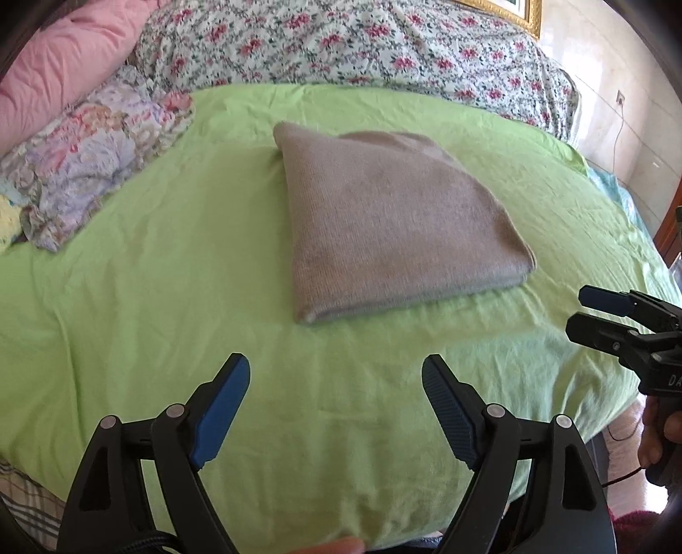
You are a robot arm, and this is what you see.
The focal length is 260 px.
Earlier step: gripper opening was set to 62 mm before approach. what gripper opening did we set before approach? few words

Set to 62 mm

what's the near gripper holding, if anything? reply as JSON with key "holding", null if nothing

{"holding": null}

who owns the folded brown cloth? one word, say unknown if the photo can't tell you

Unknown

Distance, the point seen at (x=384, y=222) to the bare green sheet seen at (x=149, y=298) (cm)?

24.2

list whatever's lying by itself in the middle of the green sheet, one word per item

Cloth

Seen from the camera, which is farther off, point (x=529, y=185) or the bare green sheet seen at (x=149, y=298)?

point (x=529, y=185)

